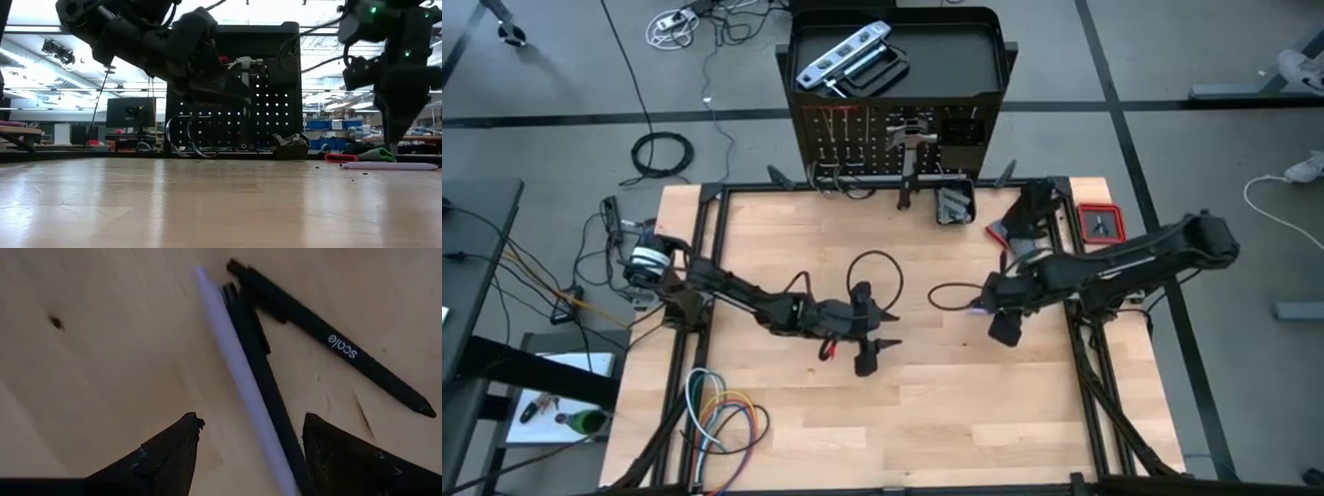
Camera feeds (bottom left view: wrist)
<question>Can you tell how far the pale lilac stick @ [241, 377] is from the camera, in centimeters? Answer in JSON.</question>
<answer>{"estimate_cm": 15.0}</answer>
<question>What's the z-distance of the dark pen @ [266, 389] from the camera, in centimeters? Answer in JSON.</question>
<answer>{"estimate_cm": 14.9}</answer>
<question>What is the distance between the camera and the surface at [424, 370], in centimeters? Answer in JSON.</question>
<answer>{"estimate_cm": 15.4}</answer>
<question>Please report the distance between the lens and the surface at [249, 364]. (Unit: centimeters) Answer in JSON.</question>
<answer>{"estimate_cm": 14.9}</answer>
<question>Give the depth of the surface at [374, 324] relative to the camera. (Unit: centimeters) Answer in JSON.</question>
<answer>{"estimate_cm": 14.9}</answer>
